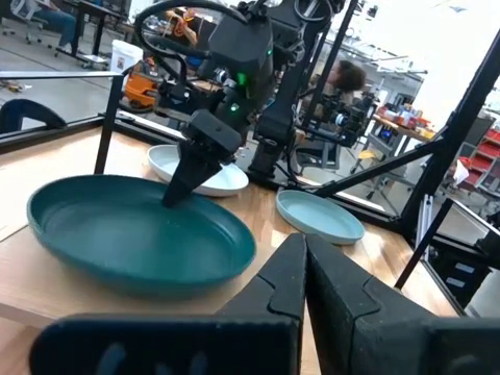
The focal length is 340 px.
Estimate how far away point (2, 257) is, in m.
0.258
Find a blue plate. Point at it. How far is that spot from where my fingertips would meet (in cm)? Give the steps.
Where the fingertips would meet: pixel (308, 249), depth ≈ 11.0 cm
Blue plate: pixel (339, 232), depth ≈ 65.9 cm
Ahead = object depth − fingertip depth = 65.9 − 11.0 = 54.9 cm
Right of the fingertips ≈ 11.0 cm
Down from the fingertips ≈ 6.4 cm
Total distance = √(ahead² + right² + down²) = √(54.9² + 11.0² + 6.4²) = 56.4 cm
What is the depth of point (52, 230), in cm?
28.1
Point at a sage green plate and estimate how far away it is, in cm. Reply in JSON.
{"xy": [155, 249], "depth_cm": 32.5}
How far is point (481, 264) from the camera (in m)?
0.818
